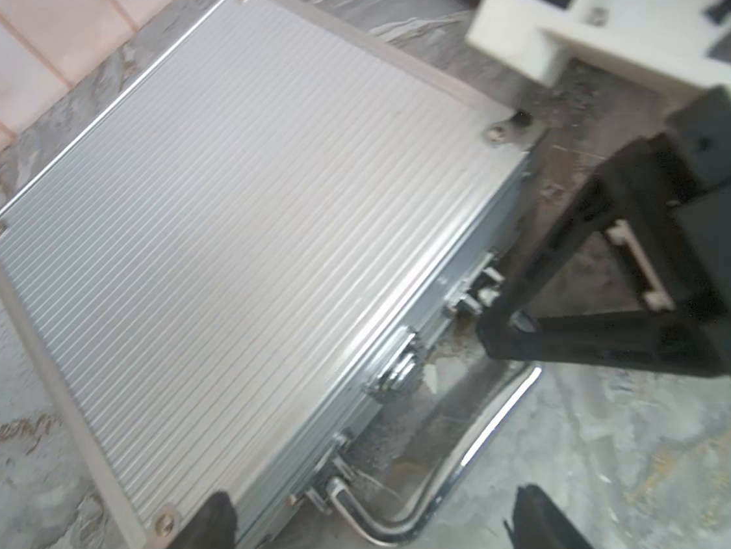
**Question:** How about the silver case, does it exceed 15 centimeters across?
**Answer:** yes

